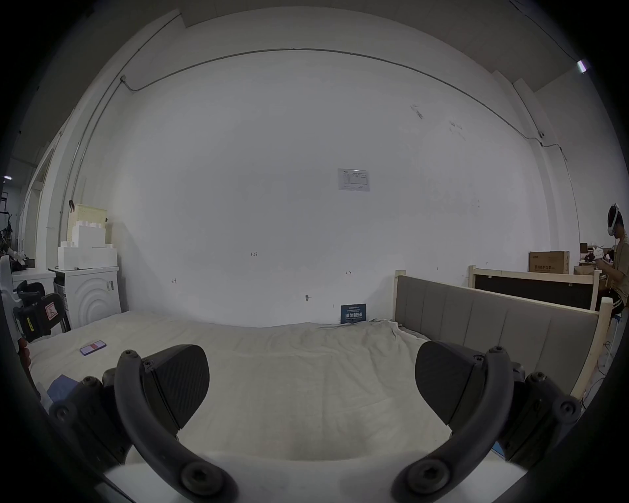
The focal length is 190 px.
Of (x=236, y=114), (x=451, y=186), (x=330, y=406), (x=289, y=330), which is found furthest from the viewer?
(x=451, y=186)

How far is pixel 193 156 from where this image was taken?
112.3 centimetres

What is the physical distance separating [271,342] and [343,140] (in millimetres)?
1403

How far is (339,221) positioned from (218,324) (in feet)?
3.539

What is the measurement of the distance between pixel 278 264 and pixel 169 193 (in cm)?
102.6

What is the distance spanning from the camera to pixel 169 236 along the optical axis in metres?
1.109

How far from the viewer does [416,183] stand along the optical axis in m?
1.262

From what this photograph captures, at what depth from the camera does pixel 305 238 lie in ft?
3.901

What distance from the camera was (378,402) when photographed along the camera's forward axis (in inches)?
16.26

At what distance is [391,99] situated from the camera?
4.185 ft

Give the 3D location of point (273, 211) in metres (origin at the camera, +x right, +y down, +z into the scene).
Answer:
(-0.263, -0.259, 1.174)

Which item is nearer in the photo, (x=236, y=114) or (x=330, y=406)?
(x=330, y=406)

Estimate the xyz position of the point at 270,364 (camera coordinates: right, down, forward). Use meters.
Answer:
(-0.178, 0.456, 0.655)

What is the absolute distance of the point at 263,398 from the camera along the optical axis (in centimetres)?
45.0

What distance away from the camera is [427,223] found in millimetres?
1261

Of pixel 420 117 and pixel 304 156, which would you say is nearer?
pixel 304 156

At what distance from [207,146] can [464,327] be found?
73.17 inches

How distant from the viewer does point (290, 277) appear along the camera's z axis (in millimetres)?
1176

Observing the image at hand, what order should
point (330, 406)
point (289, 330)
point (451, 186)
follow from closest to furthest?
point (330, 406) → point (289, 330) → point (451, 186)

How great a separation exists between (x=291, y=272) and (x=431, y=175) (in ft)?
4.475

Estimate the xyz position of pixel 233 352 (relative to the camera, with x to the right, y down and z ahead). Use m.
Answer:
(-0.371, 0.460, 0.720)

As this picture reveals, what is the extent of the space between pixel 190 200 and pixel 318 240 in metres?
0.961

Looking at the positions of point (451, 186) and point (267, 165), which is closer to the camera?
point (267, 165)
